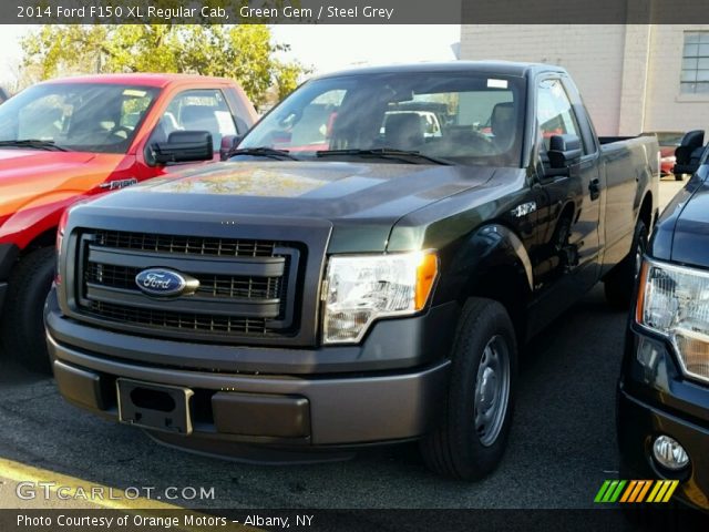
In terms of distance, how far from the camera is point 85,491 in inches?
127

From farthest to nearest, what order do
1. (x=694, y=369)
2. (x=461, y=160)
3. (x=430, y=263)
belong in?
(x=461, y=160) > (x=430, y=263) > (x=694, y=369)

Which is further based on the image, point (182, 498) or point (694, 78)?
point (694, 78)

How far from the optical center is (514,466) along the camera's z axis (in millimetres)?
3457

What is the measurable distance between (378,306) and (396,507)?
0.95 m

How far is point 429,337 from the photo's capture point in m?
2.76

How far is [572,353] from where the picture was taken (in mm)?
5129

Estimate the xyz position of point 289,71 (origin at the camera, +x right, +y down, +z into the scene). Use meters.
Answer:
(-2.09, -6.28, 24.11)

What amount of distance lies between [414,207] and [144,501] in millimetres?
1685

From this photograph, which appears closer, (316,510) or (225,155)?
(316,510)

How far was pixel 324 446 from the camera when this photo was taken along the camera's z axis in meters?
2.75

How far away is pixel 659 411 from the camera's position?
2387 mm

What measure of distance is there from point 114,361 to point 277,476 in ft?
3.18

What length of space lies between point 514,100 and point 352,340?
80.3 inches

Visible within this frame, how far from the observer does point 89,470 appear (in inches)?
135

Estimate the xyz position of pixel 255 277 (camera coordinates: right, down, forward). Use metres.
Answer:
(-0.36, 0.04, 2.74)

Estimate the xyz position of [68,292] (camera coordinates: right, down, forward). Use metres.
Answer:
(-1.21, 0.11, 3.16)

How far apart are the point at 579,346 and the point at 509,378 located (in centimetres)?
201

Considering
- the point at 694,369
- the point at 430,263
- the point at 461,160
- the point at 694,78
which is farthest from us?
the point at 694,78

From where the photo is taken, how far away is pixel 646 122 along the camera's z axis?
1023 inches

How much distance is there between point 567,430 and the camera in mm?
3826

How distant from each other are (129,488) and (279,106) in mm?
2533
